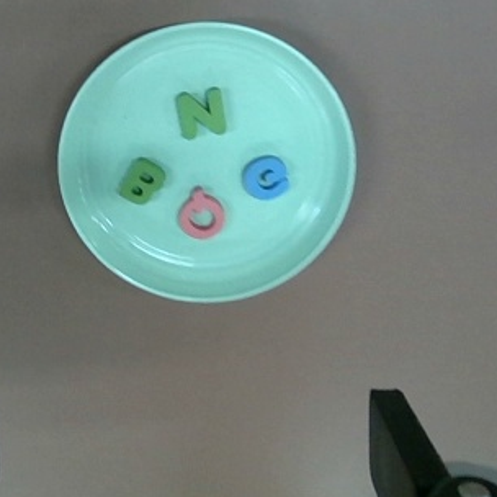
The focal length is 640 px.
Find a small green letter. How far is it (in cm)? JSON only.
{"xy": [193, 113], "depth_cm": 42.6}
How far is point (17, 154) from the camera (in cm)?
44.1
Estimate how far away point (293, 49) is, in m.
0.40
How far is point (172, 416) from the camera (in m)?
0.52
